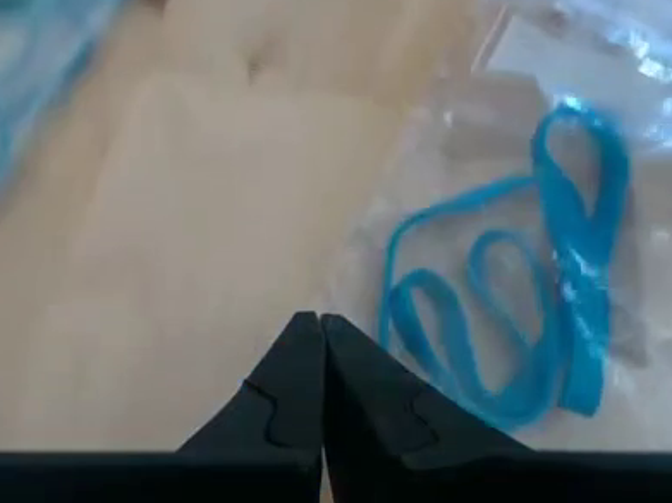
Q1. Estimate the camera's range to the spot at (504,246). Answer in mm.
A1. 145 mm.

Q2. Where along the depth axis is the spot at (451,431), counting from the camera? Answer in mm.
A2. 63 mm.

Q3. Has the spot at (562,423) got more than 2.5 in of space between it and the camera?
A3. Yes.

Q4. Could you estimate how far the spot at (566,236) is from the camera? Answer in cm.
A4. 14.8 cm.

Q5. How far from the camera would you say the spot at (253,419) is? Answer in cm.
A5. 6.4 cm.

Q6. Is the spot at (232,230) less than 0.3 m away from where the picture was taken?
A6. Yes.

